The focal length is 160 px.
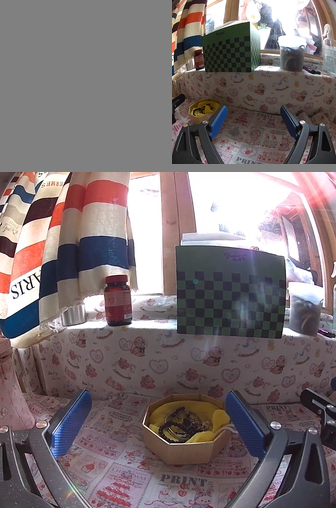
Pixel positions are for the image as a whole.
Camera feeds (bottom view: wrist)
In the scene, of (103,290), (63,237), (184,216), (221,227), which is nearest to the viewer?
(63,237)

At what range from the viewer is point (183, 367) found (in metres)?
0.279

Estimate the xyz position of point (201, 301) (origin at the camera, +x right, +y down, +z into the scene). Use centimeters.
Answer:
(4.8, -5.5, 21.8)

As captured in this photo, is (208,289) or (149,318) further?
(149,318)

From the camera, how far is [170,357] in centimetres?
27.7

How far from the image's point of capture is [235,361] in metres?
0.259

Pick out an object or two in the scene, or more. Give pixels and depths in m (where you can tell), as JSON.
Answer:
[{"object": "black bead bracelet", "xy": [172, 427]}, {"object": "octagonal tan jewelry box", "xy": [185, 449], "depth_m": 0.145}, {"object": "green checkered box", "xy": [230, 293], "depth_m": 0.207}, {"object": "striped curtain", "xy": [55, 244], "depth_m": 0.196}, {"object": "brown pill bottle", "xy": [118, 301], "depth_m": 0.292}, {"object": "printed tablecloth", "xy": [116, 469], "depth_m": 0.139}]

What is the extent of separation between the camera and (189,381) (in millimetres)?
284

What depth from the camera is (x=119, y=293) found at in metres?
0.289

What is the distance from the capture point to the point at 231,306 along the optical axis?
212mm

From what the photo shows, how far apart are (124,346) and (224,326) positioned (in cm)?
17.9

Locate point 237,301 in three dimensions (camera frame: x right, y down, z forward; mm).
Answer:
(100, -55, 208)

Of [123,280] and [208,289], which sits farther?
[123,280]

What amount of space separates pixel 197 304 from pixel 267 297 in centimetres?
11.0

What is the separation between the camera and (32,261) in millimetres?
243

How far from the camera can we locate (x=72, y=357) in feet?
1.052

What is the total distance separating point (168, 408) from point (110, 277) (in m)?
0.265

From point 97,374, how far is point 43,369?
18.8cm
